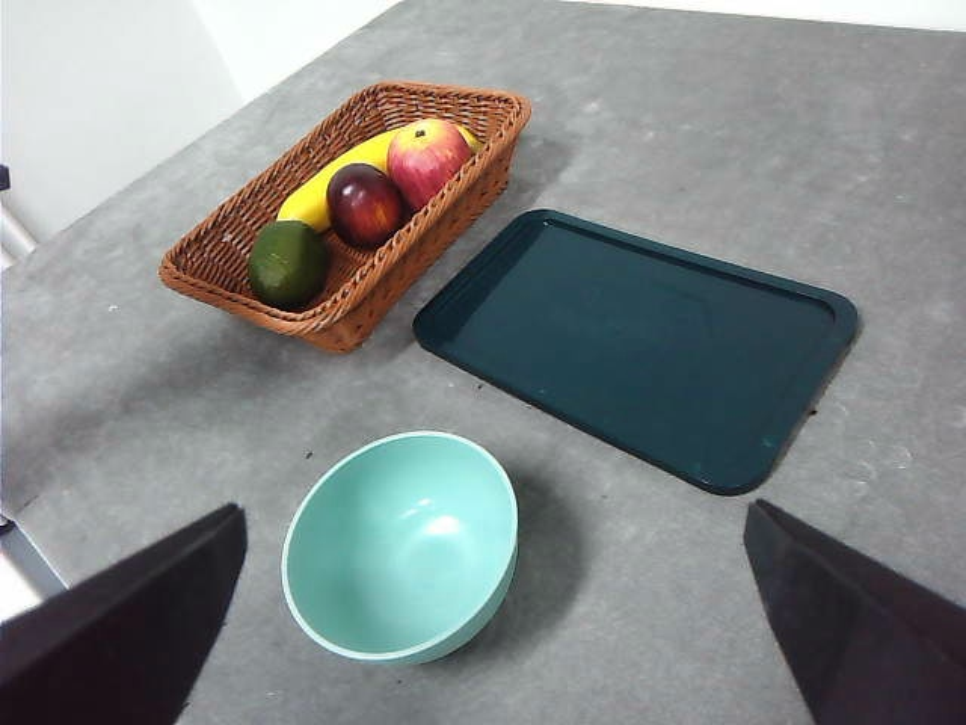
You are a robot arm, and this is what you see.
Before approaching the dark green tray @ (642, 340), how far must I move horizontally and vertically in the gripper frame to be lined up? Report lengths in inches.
right: 3.8 in, down: 3.1 in
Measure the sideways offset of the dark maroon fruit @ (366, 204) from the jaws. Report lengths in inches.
left: 4.0 in
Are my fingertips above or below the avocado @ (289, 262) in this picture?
below
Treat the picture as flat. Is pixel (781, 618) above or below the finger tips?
below
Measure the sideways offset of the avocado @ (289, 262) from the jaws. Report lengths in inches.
left: 6.1 in
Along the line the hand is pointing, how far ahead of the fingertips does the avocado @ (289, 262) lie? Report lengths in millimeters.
approximately 398 mm
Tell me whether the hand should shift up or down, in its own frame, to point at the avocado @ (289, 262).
down
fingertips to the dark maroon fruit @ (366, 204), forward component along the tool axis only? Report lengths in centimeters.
approximately 43.4 cm
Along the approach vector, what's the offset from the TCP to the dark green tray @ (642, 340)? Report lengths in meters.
approximately 0.320 m
